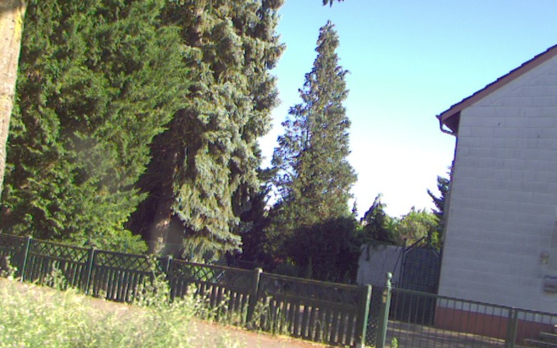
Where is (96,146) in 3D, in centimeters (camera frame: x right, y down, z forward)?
(-385, -55, 1362)

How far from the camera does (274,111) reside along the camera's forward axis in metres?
22.0

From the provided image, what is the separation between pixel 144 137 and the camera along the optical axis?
1429 cm

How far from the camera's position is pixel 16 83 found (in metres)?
5.81

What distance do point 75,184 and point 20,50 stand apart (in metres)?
8.49

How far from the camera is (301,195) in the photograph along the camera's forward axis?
28.2 meters

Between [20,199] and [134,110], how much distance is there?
313 centimetres

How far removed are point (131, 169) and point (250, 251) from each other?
18.0 m

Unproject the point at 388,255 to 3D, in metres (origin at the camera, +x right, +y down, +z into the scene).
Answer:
(4.73, 3.42, 28.11)

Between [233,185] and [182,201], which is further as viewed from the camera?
[233,185]

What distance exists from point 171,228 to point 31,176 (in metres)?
8.84

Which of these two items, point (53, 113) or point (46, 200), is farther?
point (53, 113)

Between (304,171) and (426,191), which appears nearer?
(304,171)

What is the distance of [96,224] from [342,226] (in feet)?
50.1

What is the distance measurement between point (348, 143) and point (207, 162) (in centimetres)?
1127

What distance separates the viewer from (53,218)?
1387 centimetres

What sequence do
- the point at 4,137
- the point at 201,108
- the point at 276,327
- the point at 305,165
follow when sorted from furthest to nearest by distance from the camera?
the point at 305,165, the point at 201,108, the point at 276,327, the point at 4,137

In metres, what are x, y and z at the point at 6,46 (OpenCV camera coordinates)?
(-2.40, -1.07, 5.72)

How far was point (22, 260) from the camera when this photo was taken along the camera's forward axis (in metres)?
13.6

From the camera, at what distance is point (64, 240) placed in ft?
48.2

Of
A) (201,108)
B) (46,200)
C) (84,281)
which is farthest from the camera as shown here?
(201,108)

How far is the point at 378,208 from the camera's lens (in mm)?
30081

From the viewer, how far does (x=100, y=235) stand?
663 inches
